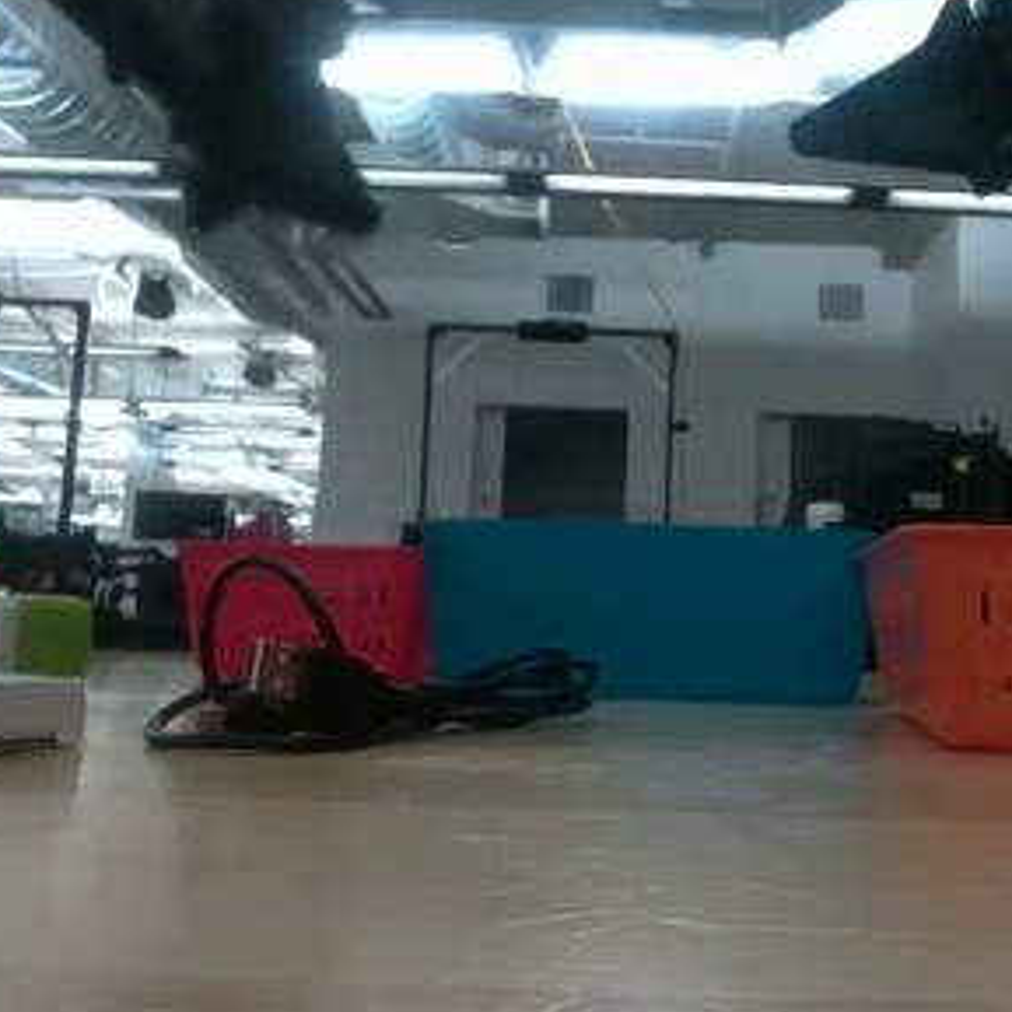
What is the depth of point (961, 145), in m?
0.42
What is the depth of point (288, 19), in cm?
56.1
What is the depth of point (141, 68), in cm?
53.5
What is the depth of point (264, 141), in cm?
52.6
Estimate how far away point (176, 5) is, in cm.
52.8
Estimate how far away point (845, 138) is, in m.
0.44
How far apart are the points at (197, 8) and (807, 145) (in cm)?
25.6
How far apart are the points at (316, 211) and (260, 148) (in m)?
0.04
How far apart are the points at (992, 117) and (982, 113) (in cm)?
0.8
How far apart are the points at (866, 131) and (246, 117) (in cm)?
28.1
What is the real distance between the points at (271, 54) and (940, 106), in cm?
30.3
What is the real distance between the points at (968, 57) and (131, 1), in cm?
37.7
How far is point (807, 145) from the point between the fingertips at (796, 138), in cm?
0.7
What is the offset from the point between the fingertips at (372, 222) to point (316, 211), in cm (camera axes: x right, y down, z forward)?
-2.7, -0.5, -0.2
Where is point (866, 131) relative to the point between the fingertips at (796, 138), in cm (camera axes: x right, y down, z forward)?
2.5, 0.2, -1.5
